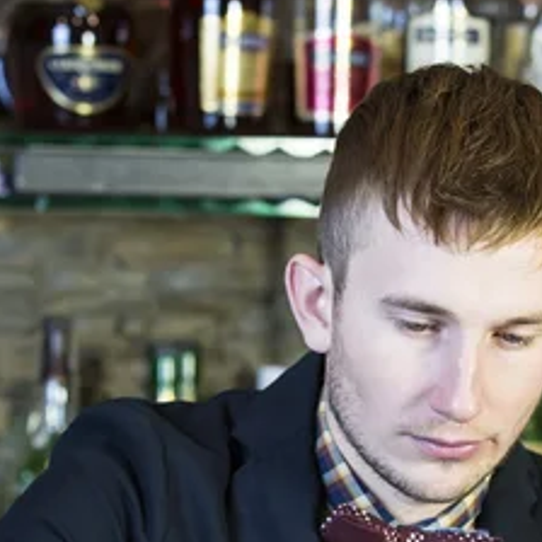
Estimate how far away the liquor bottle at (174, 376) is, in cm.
266.6
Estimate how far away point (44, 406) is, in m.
2.717
